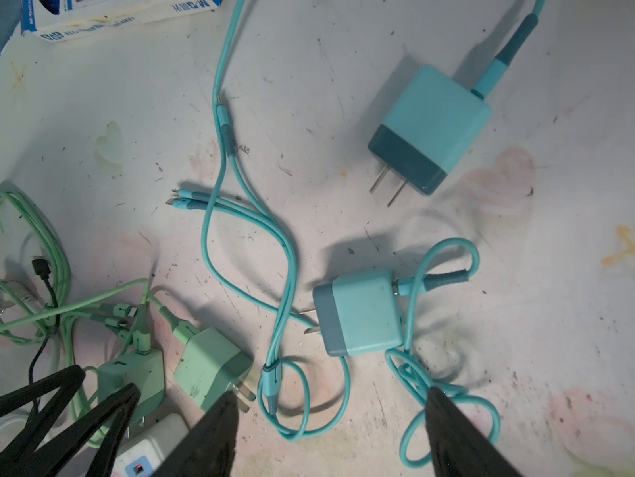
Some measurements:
Camera distance of the teal plug located at (365, 312)?
A: 21.2 cm
B: 14.6 cm
C: 10.0 cm
B
Could you estimate how far the spot at (263, 324) is from the camera?
A: 20.1 cm
B: 33.4 cm
A
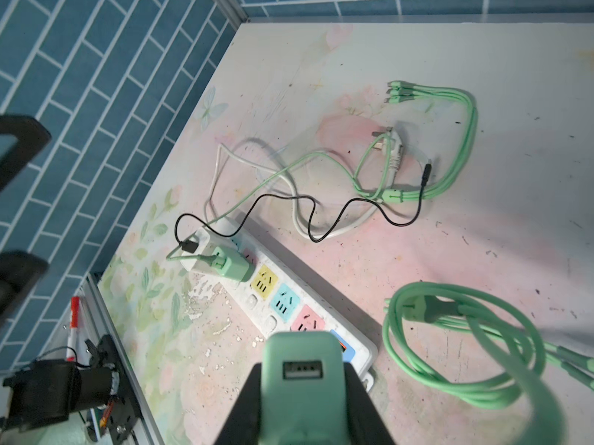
Camera distance of the thin black lead located at (310, 220)?
A: 19.4 cm
B: 10.3 cm
C: 5.4 cm
D: 36.5 cm
D
Could you estimate how far the plug located at (300, 381) is from the camera?
A: 7.3 cm
B: 11.1 cm
A
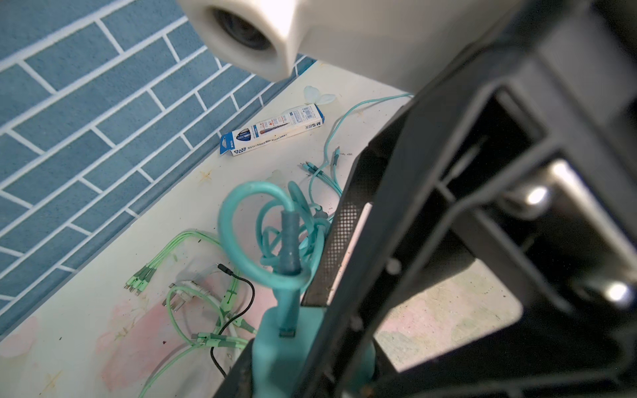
Camera distance of the teal plug located at (275, 347)?
A: 56.7 cm
B: 14.1 cm
C: 7.0 cm
D: 28.3 cm
C
Could you estimate how far the pen box located at (272, 133) is from the camera?
A: 42.0 cm
B: 9.5 cm
C: 19.9 cm
D: 88.4 cm
A
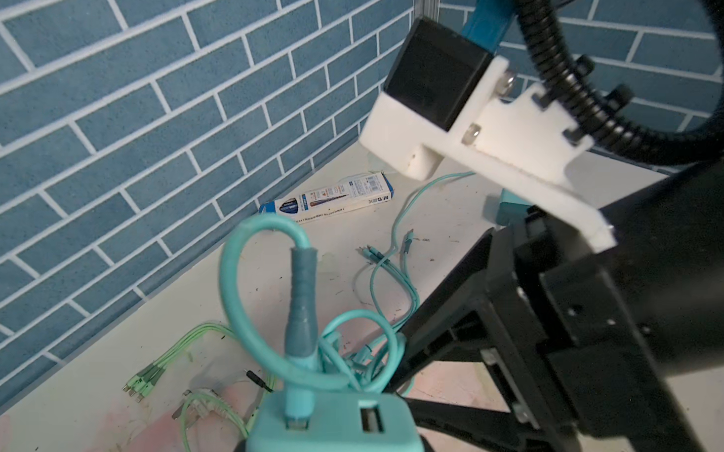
Camera distance of the spot at (315, 1)?
A: 25.1 cm
B: 48.4 cm
C: 13.1 cm
B
Could you estimate how far the spot at (281, 157) is from the camera?
A: 117.2 cm
B: 54.5 cm
B
